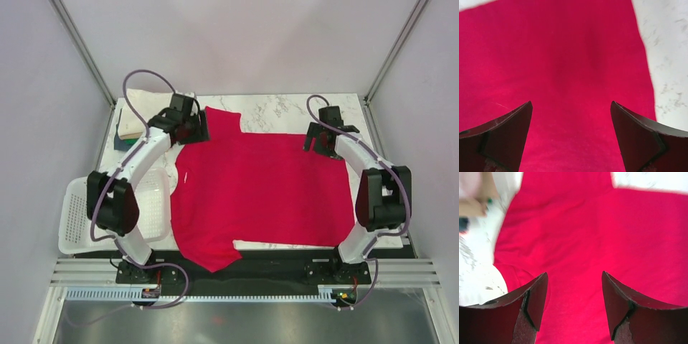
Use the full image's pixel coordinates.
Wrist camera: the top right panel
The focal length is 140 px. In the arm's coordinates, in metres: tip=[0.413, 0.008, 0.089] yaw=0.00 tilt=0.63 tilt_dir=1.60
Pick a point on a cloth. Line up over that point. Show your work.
Cloth: pixel (566, 64)
Spot straight below the gripper: (572, 87)
Error right in the image ≈ -0.009 m
Error up in the image ≈ 0.037 m
Image right, in the arm's axes = (cos(yaw), sin(yaw)) = (cos(0.00), sin(0.00)) = (1.000, 0.000)
Image up, in the arm's axes = (-sin(yaw), cos(yaw)) = (0.000, 1.000)
Move = error right * image right + error up * image up = -0.009 * (1.000, 0.000) + 0.037 * (0.000, 1.000) = (-0.009, 0.037) m
New position = tip + move = (0.413, 0.008) + (-0.009, 0.037) = (0.404, 0.045) m
Distance to move = sqrt((-0.009)^2 + 0.037^2) = 0.038 m
Already lined up (within 0.02 m)? 0.038 >= 0.02, so no
